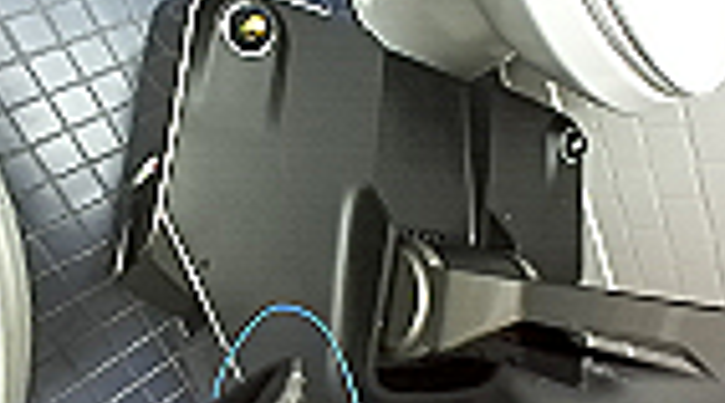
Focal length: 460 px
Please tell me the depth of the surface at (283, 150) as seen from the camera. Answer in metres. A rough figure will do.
0.47 m

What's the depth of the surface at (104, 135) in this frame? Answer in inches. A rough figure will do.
25 in

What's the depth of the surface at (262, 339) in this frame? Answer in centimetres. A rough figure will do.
43 cm

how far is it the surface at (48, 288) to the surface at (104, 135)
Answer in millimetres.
220 mm

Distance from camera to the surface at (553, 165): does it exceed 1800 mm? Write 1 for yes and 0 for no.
0

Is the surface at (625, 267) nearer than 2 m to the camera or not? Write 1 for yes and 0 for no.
1

